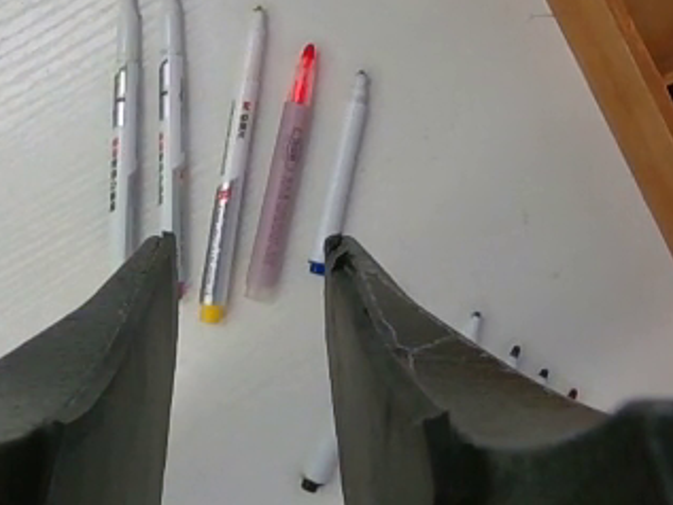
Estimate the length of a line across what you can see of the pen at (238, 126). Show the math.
Actual span ~ 12.9 cm
Edge pixels: (209, 322), (257, 7)
Span in the image = sqrt((257 - 209)**2 + (322 - 7)**2) = 319 px
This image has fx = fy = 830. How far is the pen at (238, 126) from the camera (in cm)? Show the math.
Depth = focal length * actual span / span in the image = 830 * 12.9 / 319 = 33.6 cm
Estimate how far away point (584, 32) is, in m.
0.317
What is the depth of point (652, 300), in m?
0.330
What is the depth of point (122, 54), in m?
0.341
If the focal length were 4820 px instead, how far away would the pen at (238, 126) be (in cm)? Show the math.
Depth = focal length * actual span / span in the image = 4820 * 12.9 / 319 = 194.9 cm
